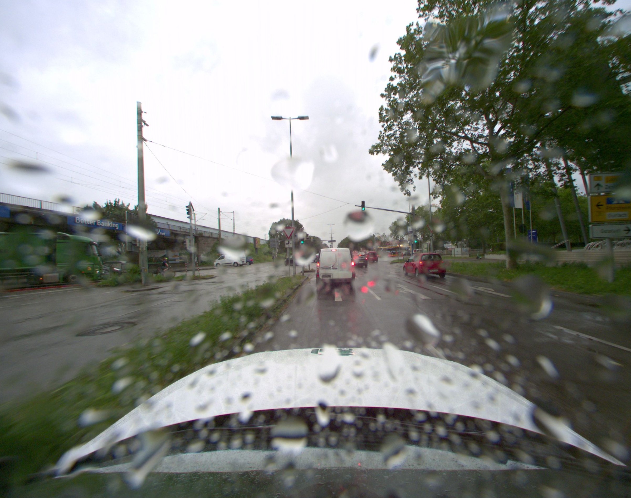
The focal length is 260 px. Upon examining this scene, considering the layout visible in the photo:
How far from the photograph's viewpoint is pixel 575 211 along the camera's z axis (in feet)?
28.8

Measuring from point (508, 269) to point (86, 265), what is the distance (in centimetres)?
2849

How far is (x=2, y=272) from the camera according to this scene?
1870 cm

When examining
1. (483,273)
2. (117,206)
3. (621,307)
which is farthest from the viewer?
(117,206)

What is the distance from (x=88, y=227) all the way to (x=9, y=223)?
7.05m

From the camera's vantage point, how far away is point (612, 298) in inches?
257

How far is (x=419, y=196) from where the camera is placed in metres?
21.2

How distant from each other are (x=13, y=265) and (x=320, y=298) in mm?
22044

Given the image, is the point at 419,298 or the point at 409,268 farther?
the point at 409,268

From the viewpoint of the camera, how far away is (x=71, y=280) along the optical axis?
19.8 m

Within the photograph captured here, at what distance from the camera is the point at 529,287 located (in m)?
9.36

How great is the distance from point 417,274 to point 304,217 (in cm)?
729

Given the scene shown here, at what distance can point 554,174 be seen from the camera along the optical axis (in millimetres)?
12645

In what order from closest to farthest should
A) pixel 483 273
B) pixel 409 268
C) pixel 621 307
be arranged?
pixel 621 307 → pixel 483 273 → pixel 409 268

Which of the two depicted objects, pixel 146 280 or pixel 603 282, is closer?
pixel 603 282

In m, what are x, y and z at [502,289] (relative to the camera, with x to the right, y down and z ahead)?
(7.19, 1.53, 9.41)

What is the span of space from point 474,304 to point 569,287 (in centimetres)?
420

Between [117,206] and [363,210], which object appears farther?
[117,206]

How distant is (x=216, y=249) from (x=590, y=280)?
58.7 m

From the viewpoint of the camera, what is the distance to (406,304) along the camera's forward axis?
7258 millimetres

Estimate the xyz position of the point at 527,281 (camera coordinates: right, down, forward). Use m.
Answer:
(8.59, 1.30, 9.86)

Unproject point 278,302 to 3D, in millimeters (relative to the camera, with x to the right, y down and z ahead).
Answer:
(-901, 1318, 6365)

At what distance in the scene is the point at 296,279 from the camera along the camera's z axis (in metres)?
13.8
